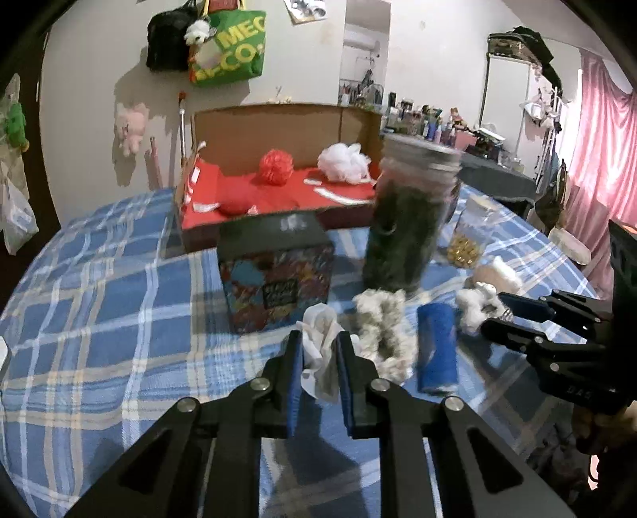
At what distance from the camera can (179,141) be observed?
0.94 m

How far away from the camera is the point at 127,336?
14.3cm

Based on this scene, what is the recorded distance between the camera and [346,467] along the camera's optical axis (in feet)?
0.32

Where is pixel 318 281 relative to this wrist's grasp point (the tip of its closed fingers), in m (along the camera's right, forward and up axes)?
(0.000, 0.027, 0.031)

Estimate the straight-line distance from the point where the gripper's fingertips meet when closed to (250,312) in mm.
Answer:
51

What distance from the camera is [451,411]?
6.1 cm

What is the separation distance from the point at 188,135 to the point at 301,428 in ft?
4.27

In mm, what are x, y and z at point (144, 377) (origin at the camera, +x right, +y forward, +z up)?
(-114, 120, -66)

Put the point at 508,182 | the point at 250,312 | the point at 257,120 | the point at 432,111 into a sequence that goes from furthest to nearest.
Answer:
the point at 432,111
the point at 508,182
the point at 257,120
the point at 250,312

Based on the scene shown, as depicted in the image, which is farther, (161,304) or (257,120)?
(257,120)

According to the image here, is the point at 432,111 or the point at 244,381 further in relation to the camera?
the point at 432,111

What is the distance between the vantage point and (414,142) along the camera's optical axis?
12.8 cm

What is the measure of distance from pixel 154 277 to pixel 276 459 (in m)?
0.19

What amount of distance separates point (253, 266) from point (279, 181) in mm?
283

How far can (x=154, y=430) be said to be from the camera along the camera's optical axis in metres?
0.05

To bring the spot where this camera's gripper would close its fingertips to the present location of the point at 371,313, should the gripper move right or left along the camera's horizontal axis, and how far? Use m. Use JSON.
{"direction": "right", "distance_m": 0.034}

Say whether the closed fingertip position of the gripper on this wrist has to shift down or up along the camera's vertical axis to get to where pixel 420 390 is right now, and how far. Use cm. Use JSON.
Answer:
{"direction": "down", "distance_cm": 3.8}

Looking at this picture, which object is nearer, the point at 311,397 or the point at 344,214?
the point at 311,397

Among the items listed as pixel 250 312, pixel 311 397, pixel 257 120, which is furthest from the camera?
pixel 257 120

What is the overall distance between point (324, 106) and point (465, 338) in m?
0.45

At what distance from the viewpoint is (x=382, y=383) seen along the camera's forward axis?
7.7 cm

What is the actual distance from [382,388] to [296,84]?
1.36m

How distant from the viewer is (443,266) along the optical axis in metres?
0.24

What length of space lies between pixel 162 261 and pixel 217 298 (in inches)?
3.18

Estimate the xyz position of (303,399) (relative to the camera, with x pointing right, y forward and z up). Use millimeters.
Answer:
(-9, 130, -71)

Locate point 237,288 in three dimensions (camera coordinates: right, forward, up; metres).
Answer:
(-0.047, 0.136, -0.007)

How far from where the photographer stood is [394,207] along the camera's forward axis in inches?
6.22
